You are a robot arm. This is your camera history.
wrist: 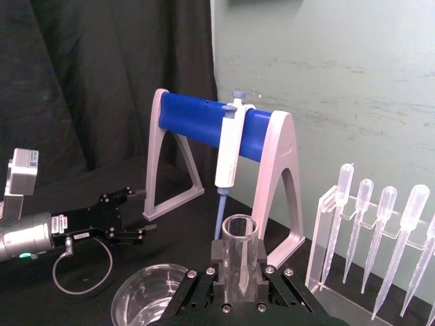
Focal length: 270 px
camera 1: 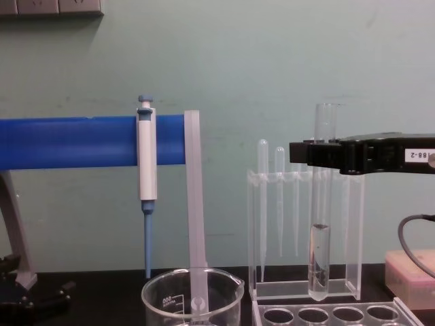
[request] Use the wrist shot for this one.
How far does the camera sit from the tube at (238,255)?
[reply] About 130 mm
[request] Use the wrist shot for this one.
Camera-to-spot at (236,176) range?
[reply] About 1124 mm
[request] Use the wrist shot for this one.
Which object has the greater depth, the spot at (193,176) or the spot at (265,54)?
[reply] The spot at (265,54)
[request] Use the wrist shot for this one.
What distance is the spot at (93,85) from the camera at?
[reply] About 775 mm
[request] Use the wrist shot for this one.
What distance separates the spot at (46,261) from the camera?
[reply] About 500 mm
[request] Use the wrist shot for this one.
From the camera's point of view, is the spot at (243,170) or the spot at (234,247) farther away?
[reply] The spot at (243,170)
